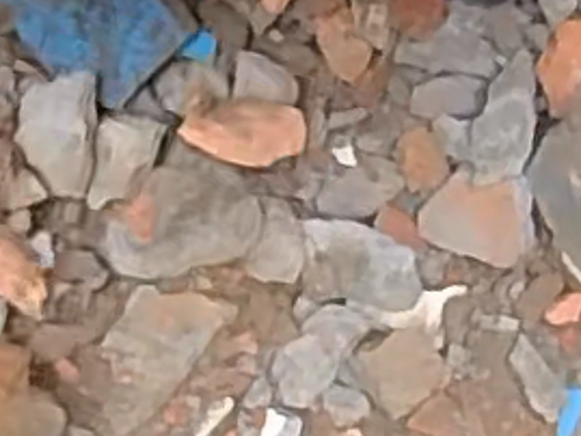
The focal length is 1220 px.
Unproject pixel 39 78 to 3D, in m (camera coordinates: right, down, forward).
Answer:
(-0.167, -0.094, 0.835)

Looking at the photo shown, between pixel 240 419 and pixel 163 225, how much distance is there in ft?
0.447

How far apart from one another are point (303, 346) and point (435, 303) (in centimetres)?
9.4

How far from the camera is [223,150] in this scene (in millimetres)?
794

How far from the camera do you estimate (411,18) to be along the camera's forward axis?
0.820 m

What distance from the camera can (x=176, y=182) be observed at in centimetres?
80.9

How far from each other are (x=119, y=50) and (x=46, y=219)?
0.399ft

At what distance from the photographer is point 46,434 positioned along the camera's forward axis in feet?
2.453

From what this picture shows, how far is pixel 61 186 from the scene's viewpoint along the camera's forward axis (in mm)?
802

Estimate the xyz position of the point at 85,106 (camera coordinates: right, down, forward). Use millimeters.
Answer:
(-132, -73, 805)

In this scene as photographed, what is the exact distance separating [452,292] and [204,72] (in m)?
0.228

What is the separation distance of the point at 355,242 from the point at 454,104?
120 mm

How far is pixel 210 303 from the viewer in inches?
31.11

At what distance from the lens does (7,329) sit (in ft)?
2.641

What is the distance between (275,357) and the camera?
80.7 cm

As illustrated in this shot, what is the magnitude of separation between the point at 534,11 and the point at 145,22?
26.1 centimetres

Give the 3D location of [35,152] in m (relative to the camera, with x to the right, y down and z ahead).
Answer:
(-0.164, -0.043, 0.810)

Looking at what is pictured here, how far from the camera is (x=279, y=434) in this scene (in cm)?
79.7
